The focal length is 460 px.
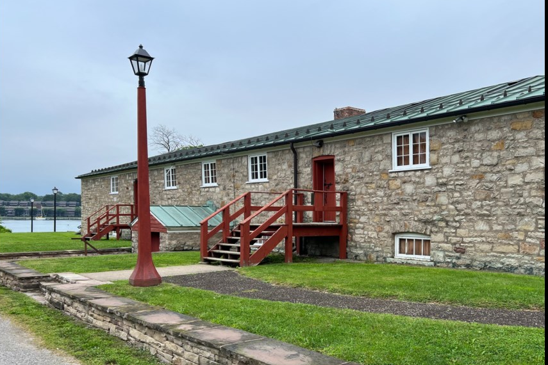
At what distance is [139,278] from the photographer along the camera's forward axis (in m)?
8.33

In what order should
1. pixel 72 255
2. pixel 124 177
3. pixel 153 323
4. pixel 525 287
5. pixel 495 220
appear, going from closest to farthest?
pixel 153 323 < pixel 525 287 < pixel 495 220 < pixel 72 255 < pixel 124 177

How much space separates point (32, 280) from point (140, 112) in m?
4.31

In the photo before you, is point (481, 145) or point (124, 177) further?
point (124, 177)

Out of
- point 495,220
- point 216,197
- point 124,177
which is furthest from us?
point 124,177

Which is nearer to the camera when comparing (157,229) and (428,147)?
(428,147)

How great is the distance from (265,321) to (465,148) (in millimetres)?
7438

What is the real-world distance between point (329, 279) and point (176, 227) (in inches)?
343

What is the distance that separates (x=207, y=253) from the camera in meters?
12.6

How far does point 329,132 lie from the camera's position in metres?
14.0

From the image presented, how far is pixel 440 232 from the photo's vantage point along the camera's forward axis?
1119cm

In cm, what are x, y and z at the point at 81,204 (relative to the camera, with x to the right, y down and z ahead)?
(-1301, 149, 3079)

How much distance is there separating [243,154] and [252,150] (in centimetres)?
63

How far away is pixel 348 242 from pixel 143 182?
6.92 metres

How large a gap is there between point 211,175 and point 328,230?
731cm

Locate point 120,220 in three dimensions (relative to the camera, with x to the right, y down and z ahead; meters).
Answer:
(-7.86, 1.96, 23.43)

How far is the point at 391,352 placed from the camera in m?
4.22

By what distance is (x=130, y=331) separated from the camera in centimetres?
559

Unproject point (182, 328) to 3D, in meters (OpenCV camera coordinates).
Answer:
(-0.97, 1.56, 4.84)

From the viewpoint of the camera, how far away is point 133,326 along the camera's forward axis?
18.1 feet

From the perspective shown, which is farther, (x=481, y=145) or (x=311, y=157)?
(x=311, y=157)

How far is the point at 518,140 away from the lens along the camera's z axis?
993 centimetres

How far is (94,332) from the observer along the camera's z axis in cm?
617
